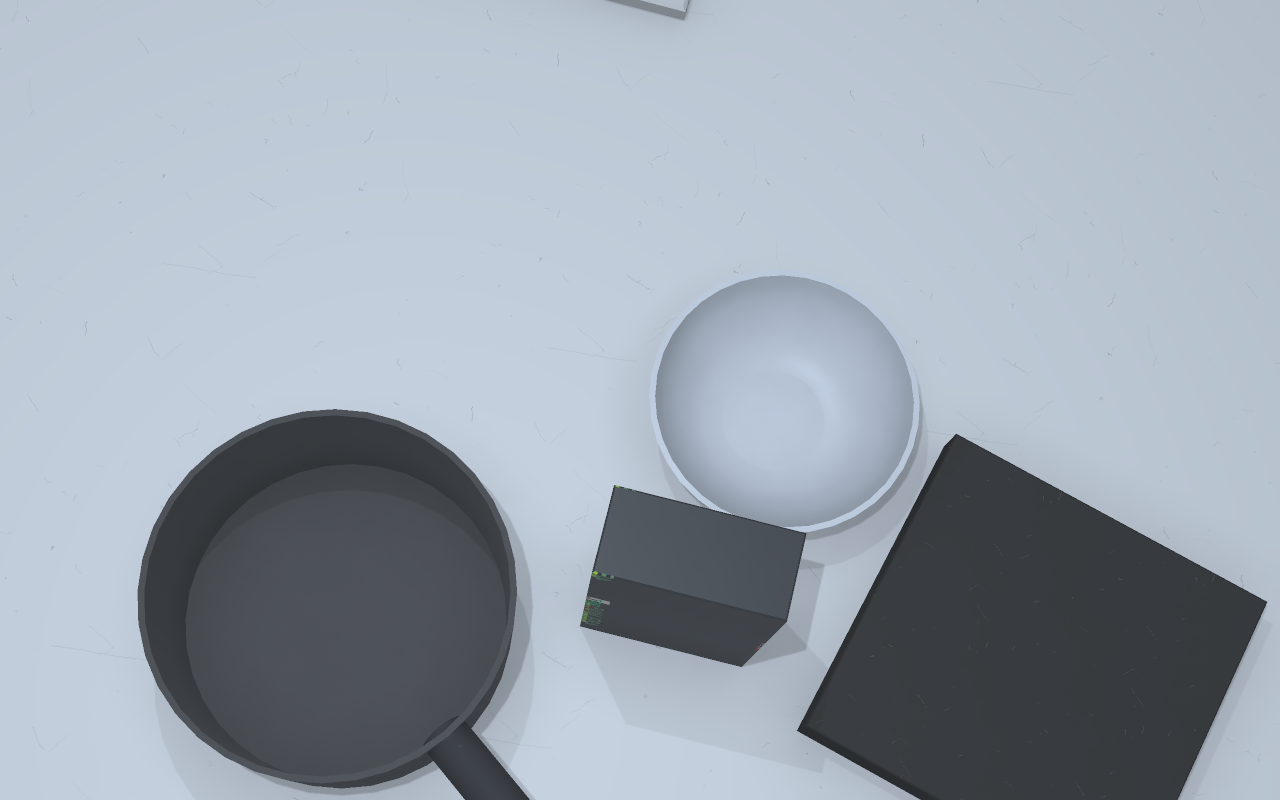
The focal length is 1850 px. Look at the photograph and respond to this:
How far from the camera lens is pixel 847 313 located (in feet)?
3.112

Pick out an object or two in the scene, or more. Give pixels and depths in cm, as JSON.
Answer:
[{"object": "pot", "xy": [333, 604], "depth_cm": 92.4}]

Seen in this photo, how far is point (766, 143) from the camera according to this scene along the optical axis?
100.6 centimetres

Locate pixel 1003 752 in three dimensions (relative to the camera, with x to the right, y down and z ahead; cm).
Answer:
(17.7, 17.2, 89.9)

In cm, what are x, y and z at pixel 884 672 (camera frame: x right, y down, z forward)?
(12.0, 13.4, 90.6)

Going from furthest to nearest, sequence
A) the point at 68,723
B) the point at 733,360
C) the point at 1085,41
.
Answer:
the point at 1085,41, the point at 733,360, the point at 68,723

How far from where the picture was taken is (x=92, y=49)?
0.996 meters

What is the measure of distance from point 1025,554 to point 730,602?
218 mm

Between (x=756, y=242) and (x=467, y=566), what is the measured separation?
233 millimetres

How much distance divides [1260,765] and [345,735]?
460 mm

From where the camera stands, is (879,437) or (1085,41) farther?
(1085,41)

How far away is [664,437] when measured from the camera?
3.029ft

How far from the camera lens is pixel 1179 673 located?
3.000 feet

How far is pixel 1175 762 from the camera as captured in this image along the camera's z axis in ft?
2.963

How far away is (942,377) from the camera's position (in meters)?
0.978

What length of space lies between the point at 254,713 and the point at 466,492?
0.154 m

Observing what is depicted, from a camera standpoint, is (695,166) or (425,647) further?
(695,166)

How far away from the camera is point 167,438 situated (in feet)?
3.097
